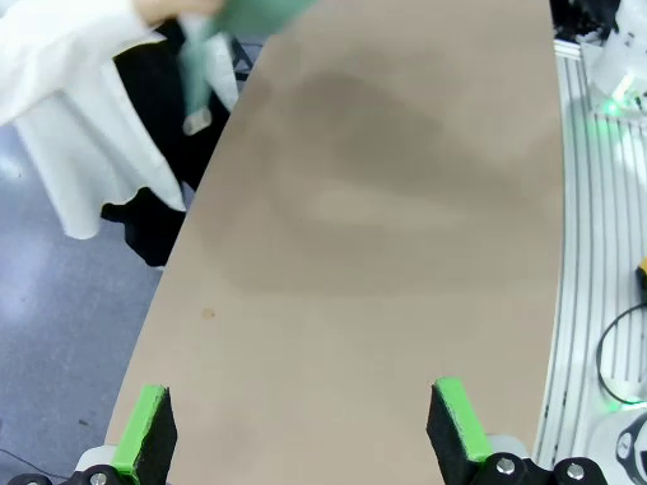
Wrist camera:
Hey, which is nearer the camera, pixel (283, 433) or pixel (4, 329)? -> pixel (283, 433)
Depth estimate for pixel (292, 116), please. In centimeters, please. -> 81.3 centimetres
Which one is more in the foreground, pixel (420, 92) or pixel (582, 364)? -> pixel (582, 364)
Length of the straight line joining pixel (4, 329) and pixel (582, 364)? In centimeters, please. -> 218.7 centimetres
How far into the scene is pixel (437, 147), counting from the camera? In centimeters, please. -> 74.1 centimetres
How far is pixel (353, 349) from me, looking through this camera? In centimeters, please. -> 62.2 centimetres
